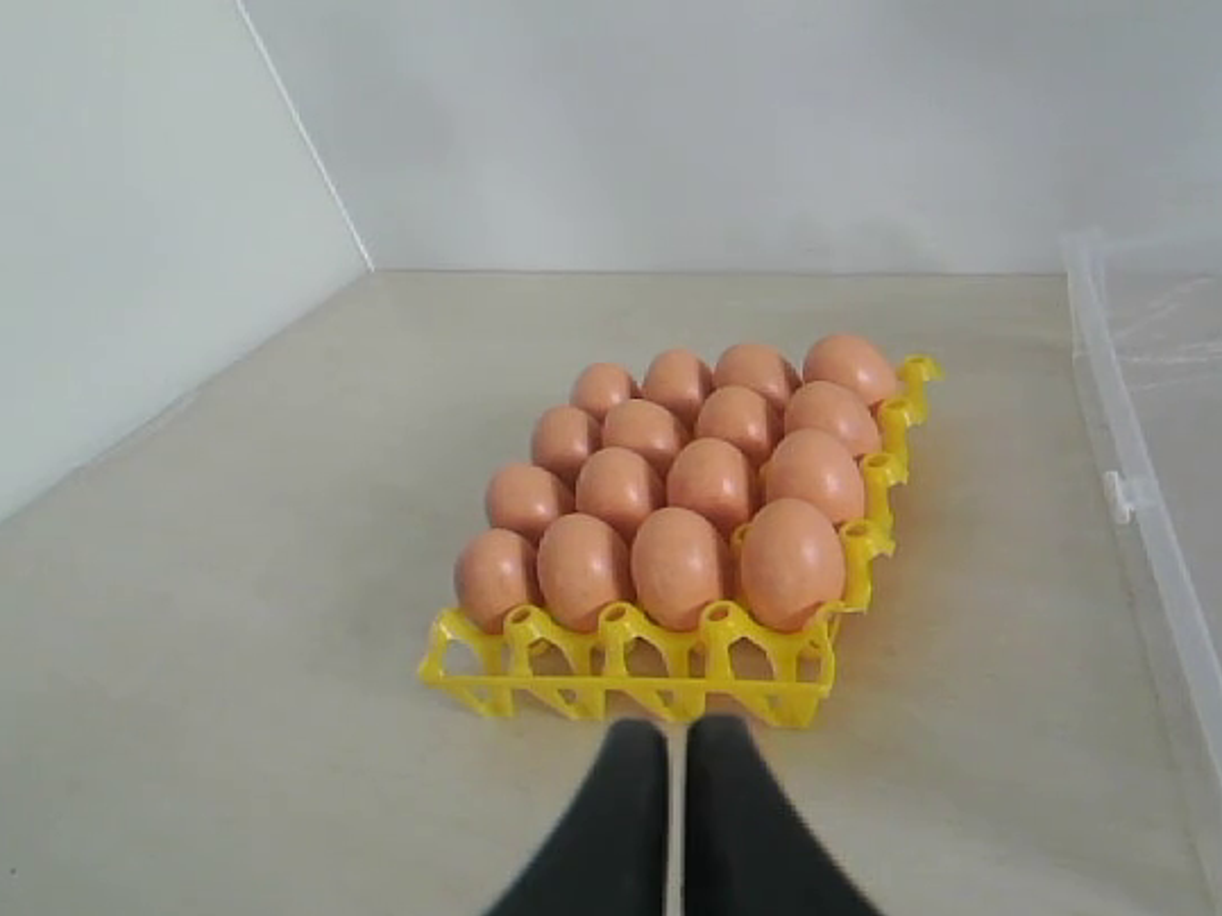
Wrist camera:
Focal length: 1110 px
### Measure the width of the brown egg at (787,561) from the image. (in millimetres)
Maybe 43 millimetres.

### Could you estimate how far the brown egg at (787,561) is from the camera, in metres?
Roughly 0.450 metres from the viewpoint.

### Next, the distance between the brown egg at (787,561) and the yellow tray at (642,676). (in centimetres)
Around 7.8 centimetres.

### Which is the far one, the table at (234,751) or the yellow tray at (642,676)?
The table is farther.

